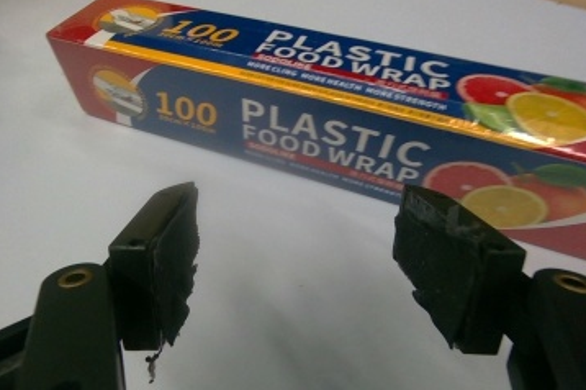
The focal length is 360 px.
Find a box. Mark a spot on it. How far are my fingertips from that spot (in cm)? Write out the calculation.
Where the fingertips would meet: at (289, 213), depth ~ 11.2 cm
Box: at (370, 117), depth ~ 14.8 cm
Ahead = object depth - fingertip depth = 14.8 - 11.2 = 3.6 cm
Right of the fingertips ~ 3.7 cm
Down from the fingertips ~ -3.8 cm
Total distance = sqrt(ahead**2 + right**2 + down**2) = sqrt(3.6**2 + 3.7**2 + (-3.8)**2) = 6.4 cm
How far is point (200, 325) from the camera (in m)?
0.150
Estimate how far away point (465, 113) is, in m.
0.139
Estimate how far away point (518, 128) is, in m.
0.134
